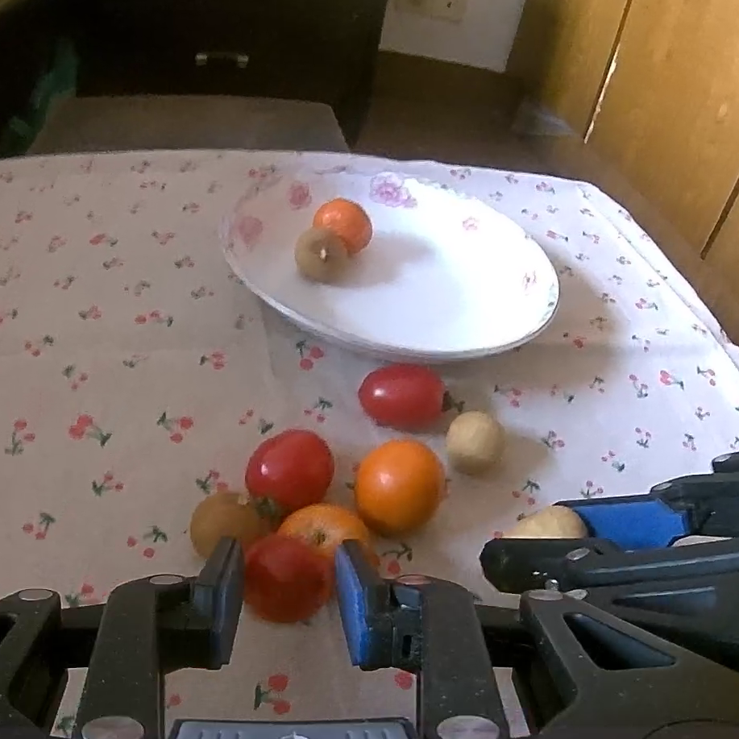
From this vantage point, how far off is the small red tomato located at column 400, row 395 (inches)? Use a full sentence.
Relative to the camera, the small red tomato located at column 400, row 395 sits at a depth of 10.0 in.
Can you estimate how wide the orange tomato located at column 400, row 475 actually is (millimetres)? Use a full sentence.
The breadth of the orange tomato located at column 400, row 475 is about 34 mm.
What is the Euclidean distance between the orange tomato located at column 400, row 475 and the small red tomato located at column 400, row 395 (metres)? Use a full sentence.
The Euclidean distance from the orange tomato located at column 400, row 475 to the small red tomato located at column 400, row 395 measures 0.051 m.
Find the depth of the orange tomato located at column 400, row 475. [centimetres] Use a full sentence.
In camera coordinates, the orange tomato located at column 400, row 475 has a depth of 21.3 cm.
